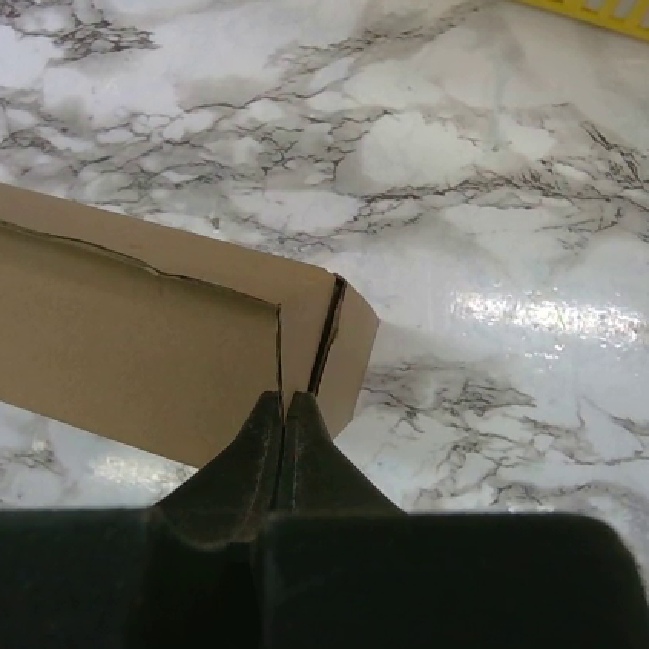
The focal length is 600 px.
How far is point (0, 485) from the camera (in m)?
0.376
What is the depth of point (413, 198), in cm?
34.1
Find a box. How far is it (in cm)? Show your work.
Location: (134, 332)
Opposite edges: (49, 417), (103, 212)
Apparent size = √((103 - 49)² + (417 - 212)²) = 212 px
Physical size ≈ 6.1 cm
Distance = focal length · physical size / apparent size = 600 · 6.1 / 212 = 17.3 cm
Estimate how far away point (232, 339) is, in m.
0.159
